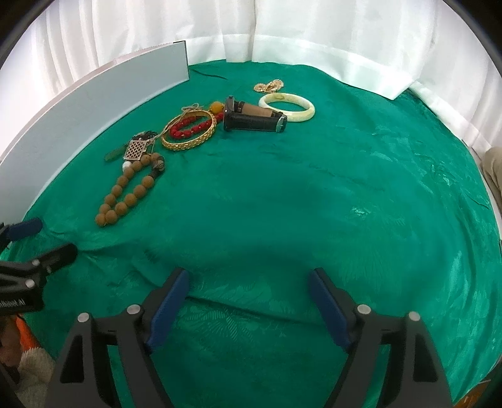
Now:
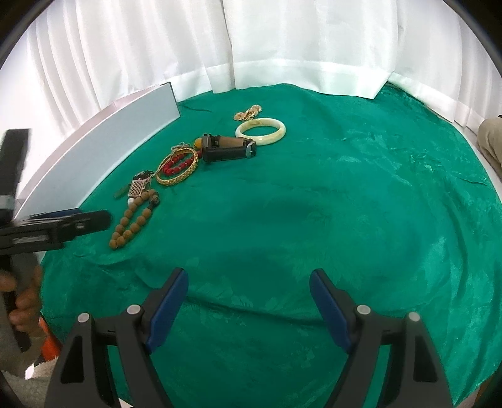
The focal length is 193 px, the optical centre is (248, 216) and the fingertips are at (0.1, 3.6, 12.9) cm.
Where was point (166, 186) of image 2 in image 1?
[174, 152]
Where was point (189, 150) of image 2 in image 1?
[205, 113]
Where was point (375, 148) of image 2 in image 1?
[404, 150]
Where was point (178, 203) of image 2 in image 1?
[190, 173]
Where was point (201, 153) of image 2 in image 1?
[221, 118]
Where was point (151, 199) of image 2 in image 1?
[155, 165]
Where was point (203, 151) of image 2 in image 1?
[226, 115]
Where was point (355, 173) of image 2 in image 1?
[387, 172]
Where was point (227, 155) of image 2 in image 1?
[252, 125]
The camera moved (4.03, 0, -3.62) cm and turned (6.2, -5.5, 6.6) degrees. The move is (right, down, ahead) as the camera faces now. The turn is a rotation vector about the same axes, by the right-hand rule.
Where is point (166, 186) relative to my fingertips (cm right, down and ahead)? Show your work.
Match in image 1: (174, 152)
Lens distortion: small
Corrected for the turn = (174, 152) rotated by (-6.2, 5.5, -6.6) degrees = (191, 183)
Shift in x = 191 - 166 = 25 px
Pixels from centre = 191 - 248 = -57 px
Depth = (focal length · move right - pixels from centre · move ahead) / shift = (193 · 4.03 - (-57) · (-3.62)) / 25 = (777.79 - 206.34) / 25 = 571.45 / 25 = 22.9 cm
Right of the camera ≈ -10.5 cm
Down from the camera ≈ -3.8 cm
From the fingertips = (right, down, depth) - fingertips = (-10.5, -3.8, 22.9) - (0.1, 3.6, 12.9) = (-10.6, -7.4, 10.0) cm
Between the fingers? no
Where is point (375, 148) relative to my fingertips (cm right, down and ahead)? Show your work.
Match in image 1: (404, 150)
Lens distortion: too large to triangulate
Depth ≈ 21.4 cm
Right of the camera ≈ 17.7 cm
Down from the camera ≈ -9.5 cm
From the fingertips = (right, down, depth) - fingertips = (17.7, -9.5, 21.4) - (0.1, 3.6, 12.9) = (17.6, -13.1, 8.5) cm
Between the fingers? no
